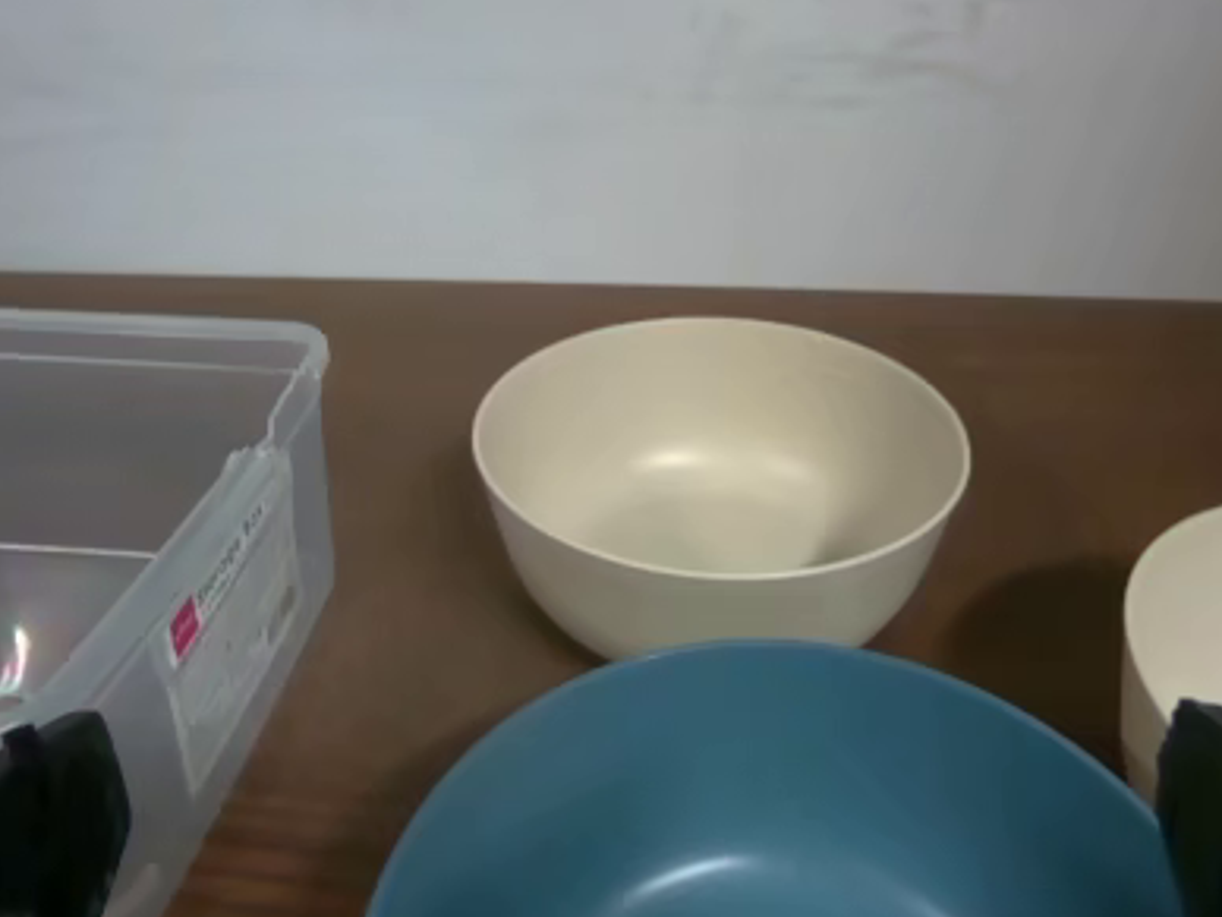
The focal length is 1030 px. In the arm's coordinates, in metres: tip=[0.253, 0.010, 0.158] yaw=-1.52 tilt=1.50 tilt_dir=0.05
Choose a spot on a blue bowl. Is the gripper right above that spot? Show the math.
Blue bowl: pixel (754, 801)
Spot straight below the gripper: below the picture
Offset right in the picture ≈ 0.035 m
Offset up in the picture ≈ 0.113 m
Picture right, in the arm's axes = (cos(yaw), sin(yaw)) = (cos(-1.52), sin(-1.52)) = (0.051, -0.999)
Picture up, in the arm's axes = (-sin(yaw), cos(yaw)) = (0.999, 0.051)
Move = offset right · picture right + offset up · picture up = 0.035 · (0.051, -0.999) + 0.113 · (0.999, 0.051) = (0.115, -0.029) m
Goal = tip + move = (0.253, 0.010) + (0.115, -0.029) = (0.368, -0.019) m
Length of the move = √(0.115² + (-0.029)²) = 0.119 m
Lined up (within 0.02 m)? 0.119 ≥ 0.02, so no
